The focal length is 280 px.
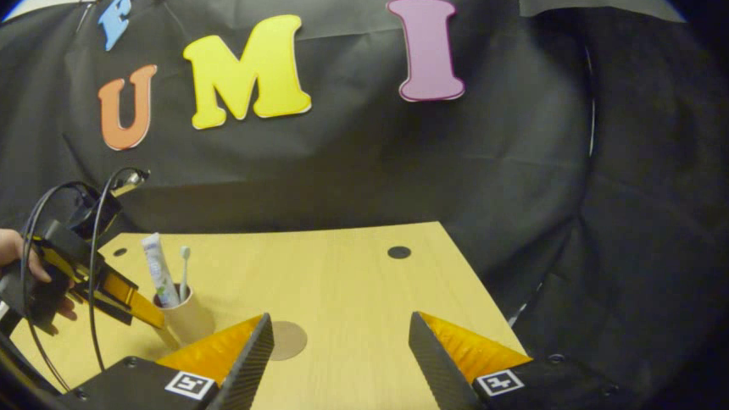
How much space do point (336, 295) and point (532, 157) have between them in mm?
677

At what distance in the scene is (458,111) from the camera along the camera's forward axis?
25.70 inches

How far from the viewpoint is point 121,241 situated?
639 mm

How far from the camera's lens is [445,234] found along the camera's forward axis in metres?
0.687

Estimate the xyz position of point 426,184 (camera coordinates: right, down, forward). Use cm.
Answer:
(17.3, -6.4, 73.9)

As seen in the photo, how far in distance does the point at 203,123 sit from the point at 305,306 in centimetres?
65.6

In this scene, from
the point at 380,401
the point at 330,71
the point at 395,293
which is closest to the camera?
the point at 380,401

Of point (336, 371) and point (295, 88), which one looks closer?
point (336, 371)

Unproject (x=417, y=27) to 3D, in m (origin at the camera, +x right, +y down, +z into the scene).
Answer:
(0.150, -0.519, 0.560)

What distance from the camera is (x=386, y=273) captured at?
0.531m

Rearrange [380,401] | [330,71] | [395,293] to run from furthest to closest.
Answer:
[330,71]
[395,293]
[380,401]

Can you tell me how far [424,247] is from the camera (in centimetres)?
62.7

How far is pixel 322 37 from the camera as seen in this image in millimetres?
589

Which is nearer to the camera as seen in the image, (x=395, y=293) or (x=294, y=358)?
(x=294, y=358)

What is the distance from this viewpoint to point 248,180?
2.434 feet

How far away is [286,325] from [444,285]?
0.298m

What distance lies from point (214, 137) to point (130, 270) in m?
0.495

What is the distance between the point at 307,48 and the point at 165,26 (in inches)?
21.70

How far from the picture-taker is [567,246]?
77.7cm

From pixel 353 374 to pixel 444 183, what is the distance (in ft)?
1.941

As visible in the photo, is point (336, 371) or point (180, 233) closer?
point (336, 371)

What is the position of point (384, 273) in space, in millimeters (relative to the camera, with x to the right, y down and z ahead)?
(41, 155, 531)

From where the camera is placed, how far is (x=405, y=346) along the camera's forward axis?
0.346 metres
